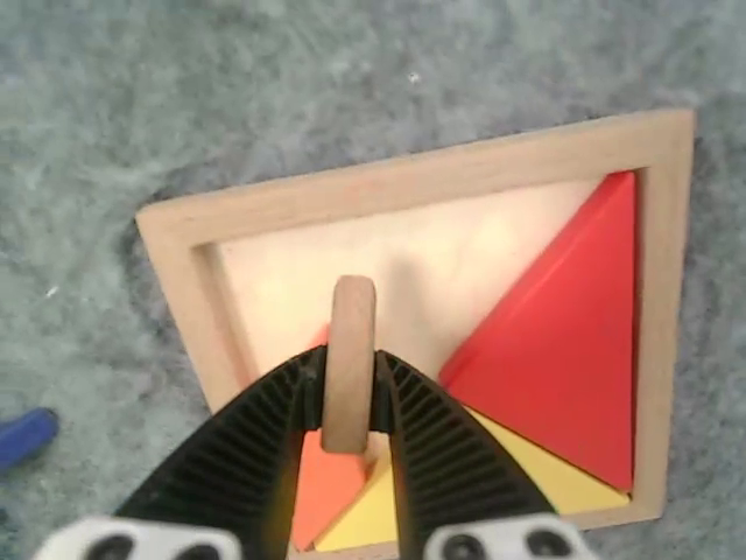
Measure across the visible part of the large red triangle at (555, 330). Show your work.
Actual size ≈ 4.0 cm
Edge pixels: (476, 330), (635, 331)
Size in pixels = √((635 − 476)² + (331 − 330)²) = 159 px
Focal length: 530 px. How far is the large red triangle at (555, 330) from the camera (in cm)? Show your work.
Distance = focal length × actual size ÷ size in pixels = 530 × 4.0 ÷ 159 = 13.3 cm
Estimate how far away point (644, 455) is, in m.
0.152
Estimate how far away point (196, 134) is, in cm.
11.9
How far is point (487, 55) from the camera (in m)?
0.116
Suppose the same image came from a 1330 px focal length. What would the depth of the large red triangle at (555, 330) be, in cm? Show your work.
Distance = focal length × actual size ÷ size in pixels = 1330 × 4.0 ÷ 159 = 33.5 cm
